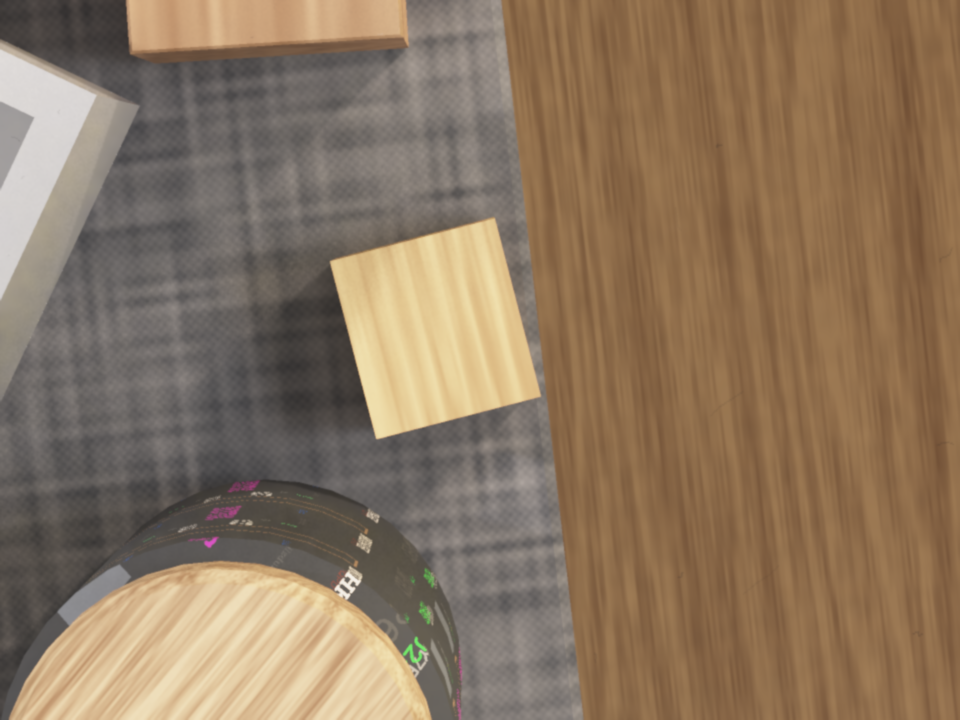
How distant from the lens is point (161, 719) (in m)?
0.528

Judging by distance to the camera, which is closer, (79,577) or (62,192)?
(62,192)

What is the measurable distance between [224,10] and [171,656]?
0.134 meters

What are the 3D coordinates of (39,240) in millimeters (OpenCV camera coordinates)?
(-77, -21, 599)

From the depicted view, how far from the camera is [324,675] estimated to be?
20.76 inches

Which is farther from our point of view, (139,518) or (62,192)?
(139,518)

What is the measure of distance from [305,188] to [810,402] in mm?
941

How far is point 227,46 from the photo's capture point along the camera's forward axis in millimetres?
608

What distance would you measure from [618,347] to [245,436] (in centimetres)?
92.4

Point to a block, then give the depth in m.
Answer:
[435, 328], 0.630 m

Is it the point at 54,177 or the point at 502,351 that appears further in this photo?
the point at 502,351

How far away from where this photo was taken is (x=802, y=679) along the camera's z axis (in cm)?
158.5

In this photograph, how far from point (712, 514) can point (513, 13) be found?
24.8cm

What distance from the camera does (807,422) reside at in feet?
5.182

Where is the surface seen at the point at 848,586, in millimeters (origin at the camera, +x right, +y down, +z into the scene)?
(170, 104, 1583)

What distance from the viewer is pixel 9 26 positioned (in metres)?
0.656

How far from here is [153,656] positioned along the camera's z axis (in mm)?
527

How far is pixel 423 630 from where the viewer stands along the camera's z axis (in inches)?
22.22
